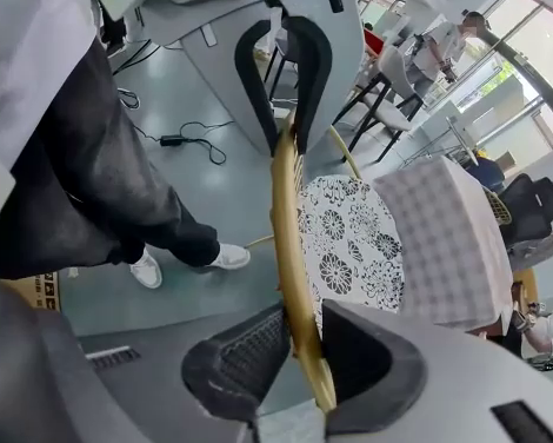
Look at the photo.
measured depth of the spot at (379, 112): 89.3 cm
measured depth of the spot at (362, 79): 90.9 cm
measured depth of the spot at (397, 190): 66.9 cm
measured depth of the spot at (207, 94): 117.9 cm
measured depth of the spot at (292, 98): 130.9 cm
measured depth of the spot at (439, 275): 47.0 cm
